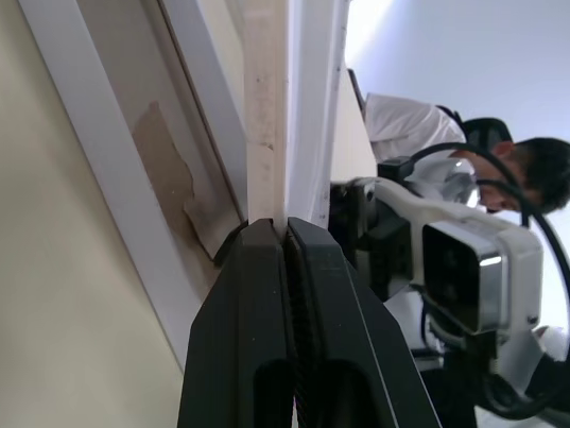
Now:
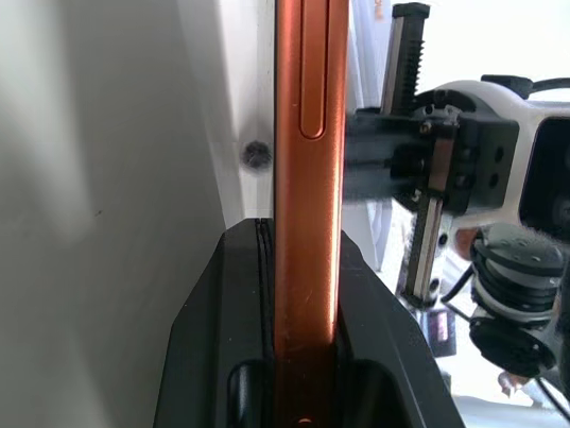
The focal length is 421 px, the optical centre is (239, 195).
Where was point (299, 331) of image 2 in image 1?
moved
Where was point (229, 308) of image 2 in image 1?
on the gripper
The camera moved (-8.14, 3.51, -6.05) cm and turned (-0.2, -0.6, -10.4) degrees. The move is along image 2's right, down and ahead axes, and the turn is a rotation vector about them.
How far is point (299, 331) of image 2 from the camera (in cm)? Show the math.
In image 1: it moved, so can't triangulate
Estimated depth ~ 5.8 cm
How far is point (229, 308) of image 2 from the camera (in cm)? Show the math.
In image 1: it moves with the camera, so can't triangulate
Estimated depth ~ 6.3 cm
